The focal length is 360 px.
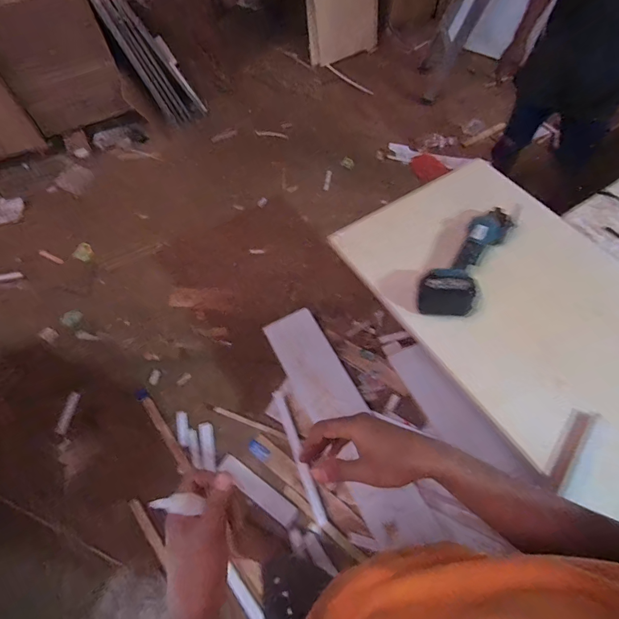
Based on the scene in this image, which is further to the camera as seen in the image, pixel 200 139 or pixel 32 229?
pixel 200 139

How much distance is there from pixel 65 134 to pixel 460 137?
2423mm

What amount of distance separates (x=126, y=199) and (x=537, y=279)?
2.210 m

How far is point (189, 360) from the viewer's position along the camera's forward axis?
61.69 inches

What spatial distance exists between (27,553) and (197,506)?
50.47 inches

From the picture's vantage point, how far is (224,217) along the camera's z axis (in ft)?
6.580

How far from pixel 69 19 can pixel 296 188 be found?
1.358 meters

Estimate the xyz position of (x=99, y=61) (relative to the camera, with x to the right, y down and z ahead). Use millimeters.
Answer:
(-1101, -1300, 1869)

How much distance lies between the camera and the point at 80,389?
4.977 ft

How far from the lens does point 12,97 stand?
182.0 centimetres

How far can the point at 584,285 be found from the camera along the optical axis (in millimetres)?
808

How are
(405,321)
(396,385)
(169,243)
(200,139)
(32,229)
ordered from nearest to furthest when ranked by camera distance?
(405,321)
(396,385)
(169,243)
(32,229)
(200,139)

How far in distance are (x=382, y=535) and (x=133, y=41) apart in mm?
2577

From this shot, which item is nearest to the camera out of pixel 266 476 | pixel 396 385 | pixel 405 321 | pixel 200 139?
pixel 405 321

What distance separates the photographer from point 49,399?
150.7cm

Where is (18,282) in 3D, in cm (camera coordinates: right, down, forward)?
(-144.1, -13.6, 176.6)

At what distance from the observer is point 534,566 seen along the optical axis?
285 mm

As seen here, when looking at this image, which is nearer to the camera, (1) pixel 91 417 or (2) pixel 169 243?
(1) pixel 91 417

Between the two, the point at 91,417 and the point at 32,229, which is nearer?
the point at 91,417

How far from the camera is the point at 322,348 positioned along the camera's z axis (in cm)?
147.2

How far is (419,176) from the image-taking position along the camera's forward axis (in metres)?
2.175

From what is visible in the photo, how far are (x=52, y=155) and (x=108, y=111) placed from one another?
40.3 centimetres

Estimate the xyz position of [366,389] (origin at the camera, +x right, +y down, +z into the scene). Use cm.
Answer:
(23.9, 33.2, 148.7)
